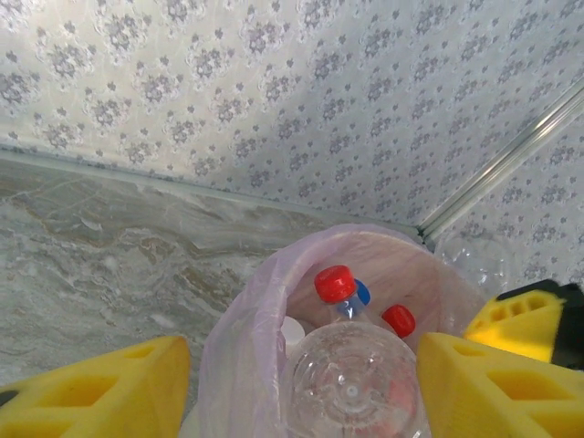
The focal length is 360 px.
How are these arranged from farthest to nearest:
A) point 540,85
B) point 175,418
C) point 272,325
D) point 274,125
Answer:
1. point 540,85
2. point 274,125
3. point 272,325
4. point 175,418

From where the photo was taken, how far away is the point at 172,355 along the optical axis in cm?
8.3

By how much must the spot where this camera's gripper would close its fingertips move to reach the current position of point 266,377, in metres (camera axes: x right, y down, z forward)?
(-0.016, 0.046, 0.090)

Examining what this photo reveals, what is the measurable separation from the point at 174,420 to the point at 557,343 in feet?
0.811

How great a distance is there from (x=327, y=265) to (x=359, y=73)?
42.6 centimetres

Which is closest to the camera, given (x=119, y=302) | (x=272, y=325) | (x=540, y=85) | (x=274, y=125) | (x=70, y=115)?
(x=272, y=325)

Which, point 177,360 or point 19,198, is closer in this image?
point 177,360

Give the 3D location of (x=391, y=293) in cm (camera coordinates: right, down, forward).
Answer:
(8.6, 6.7, 32.4)

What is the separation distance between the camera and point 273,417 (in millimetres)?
173

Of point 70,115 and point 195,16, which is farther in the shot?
point 70,115

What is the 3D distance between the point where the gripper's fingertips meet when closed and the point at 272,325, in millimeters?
115

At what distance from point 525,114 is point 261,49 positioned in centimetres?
60.4

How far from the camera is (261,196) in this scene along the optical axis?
30.35 inches

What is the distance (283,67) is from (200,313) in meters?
0.395

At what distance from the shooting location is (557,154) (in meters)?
0.771

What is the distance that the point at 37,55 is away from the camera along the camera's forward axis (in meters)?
0.463

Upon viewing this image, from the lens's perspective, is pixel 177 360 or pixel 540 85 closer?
pixel 177 360

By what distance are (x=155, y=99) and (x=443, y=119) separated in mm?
547

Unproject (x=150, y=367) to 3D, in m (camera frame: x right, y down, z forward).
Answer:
(-0.030, 0.030, 0.073)

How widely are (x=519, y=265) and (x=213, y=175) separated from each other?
2.324ft

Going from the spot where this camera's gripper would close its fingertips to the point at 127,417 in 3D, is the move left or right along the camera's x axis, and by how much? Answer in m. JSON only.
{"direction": "left", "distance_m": 0.032}

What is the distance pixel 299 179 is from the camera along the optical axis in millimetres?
762

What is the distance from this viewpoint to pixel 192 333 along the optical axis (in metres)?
0.490

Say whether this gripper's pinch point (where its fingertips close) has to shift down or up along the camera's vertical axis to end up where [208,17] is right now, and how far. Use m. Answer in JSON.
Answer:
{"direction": "up", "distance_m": 0.307}

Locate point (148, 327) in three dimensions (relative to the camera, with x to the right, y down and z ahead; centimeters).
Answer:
(-19.4, 14.1, 46.6)

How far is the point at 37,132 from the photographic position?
0.541 m

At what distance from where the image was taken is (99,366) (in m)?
0.073
